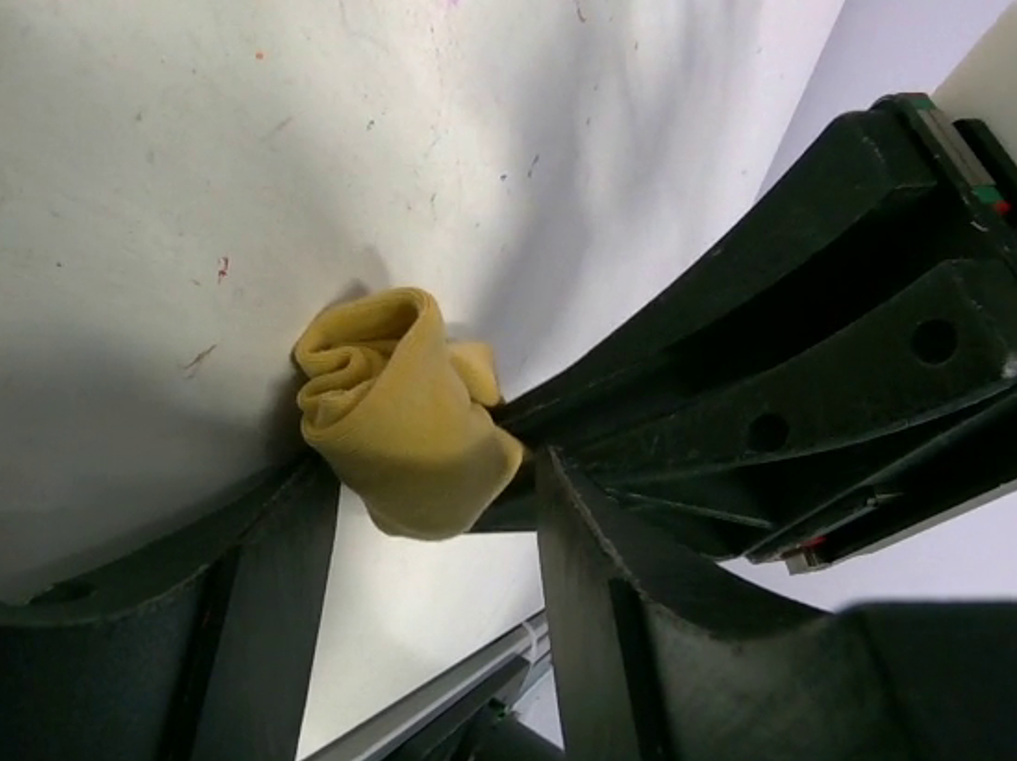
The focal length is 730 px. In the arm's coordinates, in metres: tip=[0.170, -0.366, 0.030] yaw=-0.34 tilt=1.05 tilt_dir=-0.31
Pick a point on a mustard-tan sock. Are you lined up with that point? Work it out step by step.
Mustard-tan sock: at (395, 395)
Spot straight below the gripper: (431, 457)
Error right in the picture ≈ -0.010 m
Error up in the picture ≈ 0.031 m
Picture right, in the arm's axes = (cos(yaw), sin(yaw)) = (cos(-0.34), sin(-0.34)) = (0.943, -0.333)
Picture up, in the arm's axes = (-sin(yaw), cos(yaw)) = (0.333, 0.943)
Move = error right * picture right + error up * picture up = -0.010 * (0.943, -0.333) + 0.031 * (0.333, 0.943) = (0.001, 0.033) m
New position = tip + move = (0.170, -0.366) + (0.001, 0.033) = (0.171, -0.333) m
Distance to move = sqrt(0.001^2 + 0.033^2) = 0.033 m
Lined up (within 0.02 m)? 0.033 >= 0.02, so no
